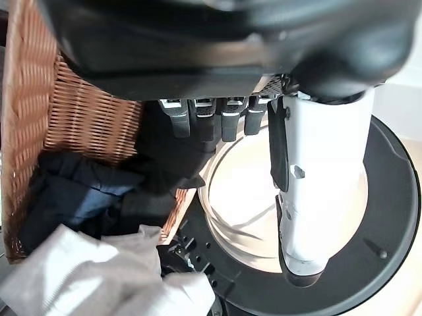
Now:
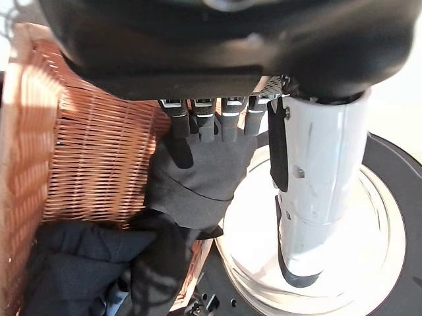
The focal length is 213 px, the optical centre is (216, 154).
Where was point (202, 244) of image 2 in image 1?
[186, 193]
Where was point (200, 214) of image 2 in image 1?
[183, 162]
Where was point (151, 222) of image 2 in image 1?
[140, 166]
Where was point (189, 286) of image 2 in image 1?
[172, 228]
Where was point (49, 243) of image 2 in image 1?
[49, 168]
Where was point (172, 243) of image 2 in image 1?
[158, 185]
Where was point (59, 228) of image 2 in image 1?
[57, 156]
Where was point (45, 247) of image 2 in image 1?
[45, 170]
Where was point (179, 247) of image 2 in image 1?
[163, 190]
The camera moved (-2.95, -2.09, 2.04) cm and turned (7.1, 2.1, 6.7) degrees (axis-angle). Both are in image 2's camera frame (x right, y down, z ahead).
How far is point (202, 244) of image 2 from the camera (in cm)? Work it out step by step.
Match in image 1: (186, 193)
Lens distortion: small
Corrected for the turn = (186, 193) rotated by (-7.1, -2.1, -6.7) degrees = (183, 225)
Disparity in x = 183 - 202 = -19 px
Pixels from centre = 183 - 216 = -33 px
Depth = (focal length × move right - pixels from centre × move ahead) / disparity = (213 × (-2.95) - (-33) × 2.04) / (-19) = (-628.35 - (-67.32)) / (-19) = -561.03 / (-19) = 29.5 cm
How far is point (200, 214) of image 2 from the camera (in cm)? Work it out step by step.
Match in image 1: (183, 162)
Lens distortion: small
Corrected for the turn = (183, 162) rotated by (-7.1, -2.1, -6.7) degrees = (177, 193)
Disparity in x = 177 - 200 = -23 px
Pixels from centre = 177 - 216 = -39 px
Depth = (focal length × move right - pixels from centre × move ahead) / disparity = (213 × (-2.95) - (-39) × 2.04) / (-23) = (-628.35 - (-79.56)) / (-23) = -548.79 / (-23) = 23.9 cm
